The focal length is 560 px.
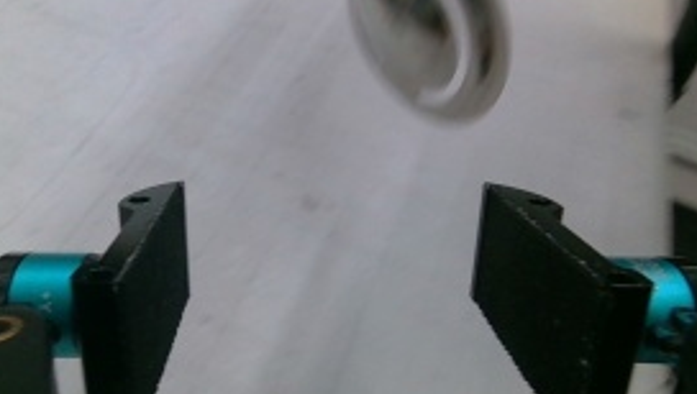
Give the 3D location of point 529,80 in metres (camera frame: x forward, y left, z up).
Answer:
(0.341, -0.104, 0.069)

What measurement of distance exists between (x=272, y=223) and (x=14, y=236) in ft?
0.362

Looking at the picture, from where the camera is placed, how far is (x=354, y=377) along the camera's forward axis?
213 mm

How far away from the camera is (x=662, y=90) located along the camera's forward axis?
355mm

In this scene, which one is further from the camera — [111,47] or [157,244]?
[111,47]

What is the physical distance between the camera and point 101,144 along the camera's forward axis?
0.255 meters

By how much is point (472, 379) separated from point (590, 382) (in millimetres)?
160

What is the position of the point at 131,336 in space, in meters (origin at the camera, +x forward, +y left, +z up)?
(0.077, 0.031, -0.020)

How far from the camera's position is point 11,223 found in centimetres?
22.0

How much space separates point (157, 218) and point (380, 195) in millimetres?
183

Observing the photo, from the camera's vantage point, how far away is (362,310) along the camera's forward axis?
0.232 m

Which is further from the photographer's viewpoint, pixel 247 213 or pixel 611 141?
pixel 611 141

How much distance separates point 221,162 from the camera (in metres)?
0.262

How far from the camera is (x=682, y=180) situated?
4.162 ft

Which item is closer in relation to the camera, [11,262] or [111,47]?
[11,262]

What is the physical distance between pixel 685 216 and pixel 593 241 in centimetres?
15.8

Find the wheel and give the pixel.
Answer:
[429, 11]

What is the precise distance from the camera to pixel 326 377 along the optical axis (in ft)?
0.691
